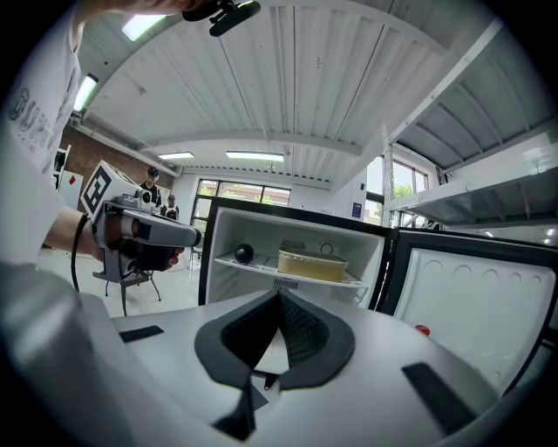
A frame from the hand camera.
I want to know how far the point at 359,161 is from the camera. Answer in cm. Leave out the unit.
203.4
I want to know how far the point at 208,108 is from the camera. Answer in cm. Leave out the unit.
157.1
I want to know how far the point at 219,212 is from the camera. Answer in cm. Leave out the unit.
27.7
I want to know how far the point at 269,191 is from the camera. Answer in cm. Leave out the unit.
413.2
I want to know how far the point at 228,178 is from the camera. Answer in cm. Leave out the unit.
419.9
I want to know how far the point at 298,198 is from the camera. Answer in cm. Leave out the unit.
393.8
